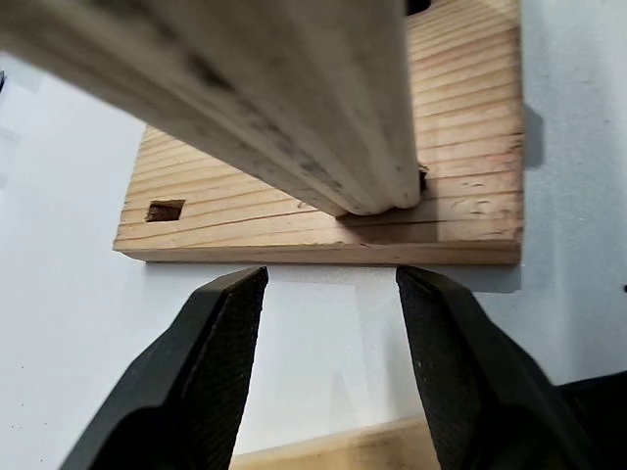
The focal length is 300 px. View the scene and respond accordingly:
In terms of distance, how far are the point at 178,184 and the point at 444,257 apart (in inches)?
6.54

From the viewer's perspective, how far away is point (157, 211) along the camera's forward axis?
200 mm

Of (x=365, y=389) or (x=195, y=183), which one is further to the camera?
(x=195, y=183)

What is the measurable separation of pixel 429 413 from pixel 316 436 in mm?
72

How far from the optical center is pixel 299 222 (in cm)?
13.6

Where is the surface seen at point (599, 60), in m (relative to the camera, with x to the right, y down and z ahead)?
(0.113, -0.080, 0.118)

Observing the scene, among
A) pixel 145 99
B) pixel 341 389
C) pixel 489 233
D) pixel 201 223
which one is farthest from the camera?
pixel 201 223

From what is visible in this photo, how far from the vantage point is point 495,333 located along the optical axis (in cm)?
6.2

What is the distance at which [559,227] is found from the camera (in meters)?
0.111

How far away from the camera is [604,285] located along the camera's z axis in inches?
3.93

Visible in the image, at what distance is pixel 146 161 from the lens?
0.719 feet

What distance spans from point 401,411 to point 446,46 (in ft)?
0.491

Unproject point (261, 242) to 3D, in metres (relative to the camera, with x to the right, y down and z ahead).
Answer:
(-0.030, -0.006, 0.144)

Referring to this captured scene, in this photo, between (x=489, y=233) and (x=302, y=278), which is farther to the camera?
(x=302, y=278)

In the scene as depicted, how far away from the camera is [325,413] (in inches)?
5.14

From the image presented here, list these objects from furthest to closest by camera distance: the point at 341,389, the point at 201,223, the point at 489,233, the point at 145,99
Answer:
the point at 201,223
the point at 341,389
the point at 489,233
the point at 145,99

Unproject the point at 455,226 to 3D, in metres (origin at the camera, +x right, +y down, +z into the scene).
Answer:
(0.046, -0.010, 0.103)

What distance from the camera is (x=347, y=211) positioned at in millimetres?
119

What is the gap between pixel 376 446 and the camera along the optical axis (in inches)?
4.41

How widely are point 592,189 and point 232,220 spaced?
156 mm

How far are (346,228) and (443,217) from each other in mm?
38

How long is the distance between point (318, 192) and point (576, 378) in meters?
0.104
